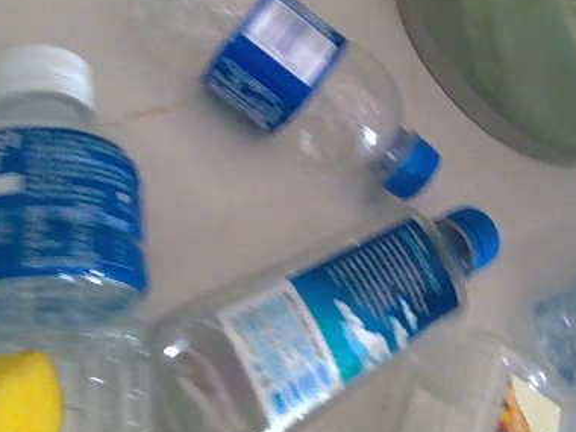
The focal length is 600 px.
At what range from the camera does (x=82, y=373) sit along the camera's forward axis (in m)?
0.165

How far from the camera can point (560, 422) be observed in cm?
21.9

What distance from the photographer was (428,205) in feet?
1.049

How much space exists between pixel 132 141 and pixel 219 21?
0.207 ft

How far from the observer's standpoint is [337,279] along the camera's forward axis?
21.2cm

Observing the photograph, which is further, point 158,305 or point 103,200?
point 158,305

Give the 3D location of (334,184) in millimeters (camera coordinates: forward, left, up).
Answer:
(297, -23, 16)

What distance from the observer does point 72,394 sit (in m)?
0.161

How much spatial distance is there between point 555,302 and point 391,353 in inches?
4.62

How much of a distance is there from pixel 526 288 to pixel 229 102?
0.192 meters

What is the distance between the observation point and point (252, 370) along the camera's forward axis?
19.1 centimetres

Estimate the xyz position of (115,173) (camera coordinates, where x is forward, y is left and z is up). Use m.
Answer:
(0.188, 0.052, 0.013)

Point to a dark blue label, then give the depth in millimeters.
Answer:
[278, 61], 245 millimeters

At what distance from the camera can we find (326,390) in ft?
0.656

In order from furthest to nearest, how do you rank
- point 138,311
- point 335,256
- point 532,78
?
point 532,78, point 335,256, point 138,311

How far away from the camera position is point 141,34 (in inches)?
11.03

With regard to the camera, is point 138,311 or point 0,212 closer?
point 0,212

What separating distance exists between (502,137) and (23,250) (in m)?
0.293

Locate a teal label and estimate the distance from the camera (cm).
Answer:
(316, 334), 20.2 cm

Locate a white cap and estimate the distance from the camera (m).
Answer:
(46,76), 0.203 m
